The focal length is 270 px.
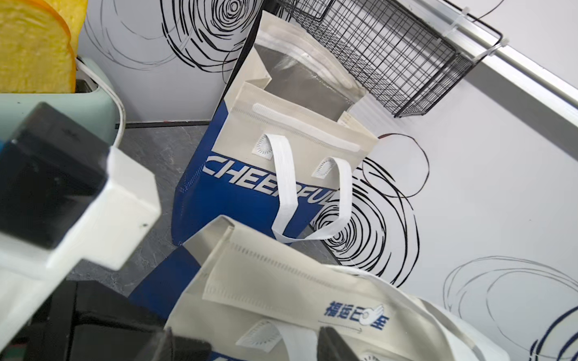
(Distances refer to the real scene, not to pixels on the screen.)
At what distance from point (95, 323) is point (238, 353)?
0.085m

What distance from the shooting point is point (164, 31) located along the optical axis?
50.2 centimetres

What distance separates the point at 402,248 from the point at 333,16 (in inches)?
17.46

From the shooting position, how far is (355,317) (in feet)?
0.519

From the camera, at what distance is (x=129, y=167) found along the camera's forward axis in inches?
3.49

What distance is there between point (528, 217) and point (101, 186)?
0.581m

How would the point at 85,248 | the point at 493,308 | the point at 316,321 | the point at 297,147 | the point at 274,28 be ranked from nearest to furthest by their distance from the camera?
the point at 85,248
the point at 316,321
the point at 297,147
the point at 274,28
the point at 493,308

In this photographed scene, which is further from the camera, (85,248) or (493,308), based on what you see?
(493,308)

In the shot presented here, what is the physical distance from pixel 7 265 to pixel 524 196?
595mm

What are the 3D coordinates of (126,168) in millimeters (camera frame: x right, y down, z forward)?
(-56, -4, 85)

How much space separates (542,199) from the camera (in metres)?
0.466

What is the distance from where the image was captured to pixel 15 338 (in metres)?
0.087

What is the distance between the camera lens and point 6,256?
64 mm

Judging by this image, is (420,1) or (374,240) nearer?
(420,1)

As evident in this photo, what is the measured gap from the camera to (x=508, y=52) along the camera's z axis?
422mm

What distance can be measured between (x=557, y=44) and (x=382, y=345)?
0.471 metres

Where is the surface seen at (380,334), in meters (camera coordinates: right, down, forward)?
(0.052, 0.085, 0.169)

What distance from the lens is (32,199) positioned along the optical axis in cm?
6.4

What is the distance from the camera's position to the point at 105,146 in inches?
3.38

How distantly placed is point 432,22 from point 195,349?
1.692ft

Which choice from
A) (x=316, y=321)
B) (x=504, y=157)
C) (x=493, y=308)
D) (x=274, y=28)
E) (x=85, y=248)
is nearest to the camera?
(x=85, y=248)

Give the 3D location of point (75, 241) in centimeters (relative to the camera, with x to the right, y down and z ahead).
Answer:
(-6.5, 1.7, 7.2)

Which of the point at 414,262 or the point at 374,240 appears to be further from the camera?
the point at 374,240
